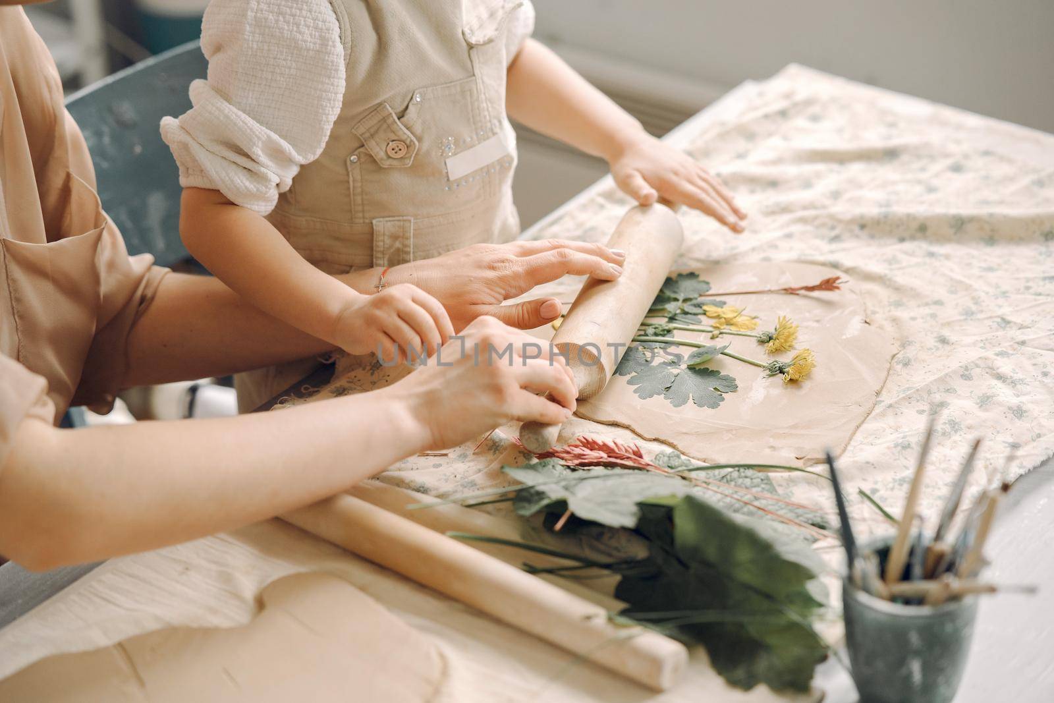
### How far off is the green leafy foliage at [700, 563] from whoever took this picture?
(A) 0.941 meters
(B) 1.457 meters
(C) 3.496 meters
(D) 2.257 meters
A

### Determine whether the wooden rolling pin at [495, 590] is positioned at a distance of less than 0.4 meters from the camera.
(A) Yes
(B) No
B

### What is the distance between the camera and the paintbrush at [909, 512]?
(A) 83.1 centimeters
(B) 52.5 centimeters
A

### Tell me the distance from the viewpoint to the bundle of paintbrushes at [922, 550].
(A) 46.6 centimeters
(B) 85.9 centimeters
B

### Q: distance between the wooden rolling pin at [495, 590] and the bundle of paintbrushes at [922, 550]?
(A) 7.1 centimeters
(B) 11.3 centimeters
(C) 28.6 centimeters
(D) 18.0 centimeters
C

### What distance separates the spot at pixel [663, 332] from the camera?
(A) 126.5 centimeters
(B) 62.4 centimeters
A

